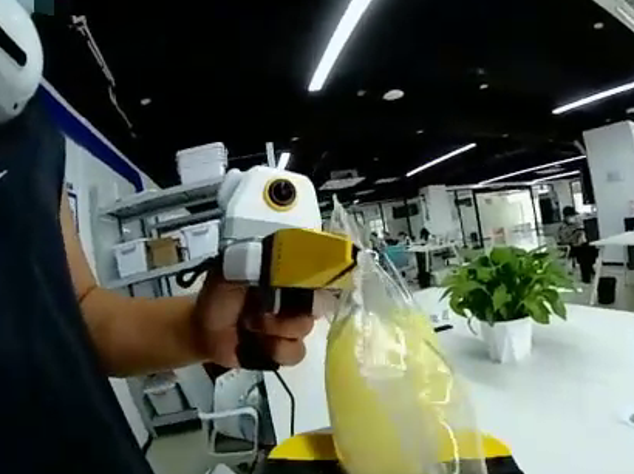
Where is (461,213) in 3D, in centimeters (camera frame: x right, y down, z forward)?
(254.5, -46.7, 540.8)

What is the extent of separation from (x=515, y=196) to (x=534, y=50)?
3192 millimetres

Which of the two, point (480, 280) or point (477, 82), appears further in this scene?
point (477, 82)

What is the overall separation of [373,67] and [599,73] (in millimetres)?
2634

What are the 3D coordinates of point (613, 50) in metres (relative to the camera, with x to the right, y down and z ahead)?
(2.728, -2.124, 1.840)

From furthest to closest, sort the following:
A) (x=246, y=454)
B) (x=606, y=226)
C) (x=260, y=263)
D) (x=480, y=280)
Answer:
(x=606, y=226) → (x=246, y=454) → (x=480, y=280) → (x=260, y=263)

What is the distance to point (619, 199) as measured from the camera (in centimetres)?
357.1

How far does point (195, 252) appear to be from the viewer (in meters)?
2.292

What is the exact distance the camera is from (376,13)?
6.840ft

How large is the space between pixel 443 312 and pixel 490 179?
4.982 metres

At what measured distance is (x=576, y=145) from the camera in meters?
4.445

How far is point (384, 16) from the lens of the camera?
2118 millimetres

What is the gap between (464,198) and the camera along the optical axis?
5.391m

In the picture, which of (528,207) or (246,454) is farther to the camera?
(528,207)

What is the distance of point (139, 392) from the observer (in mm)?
2128

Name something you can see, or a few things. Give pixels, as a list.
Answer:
- yellow block (376, 422)

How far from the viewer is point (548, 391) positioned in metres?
0.521

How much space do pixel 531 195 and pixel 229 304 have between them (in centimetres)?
610.1
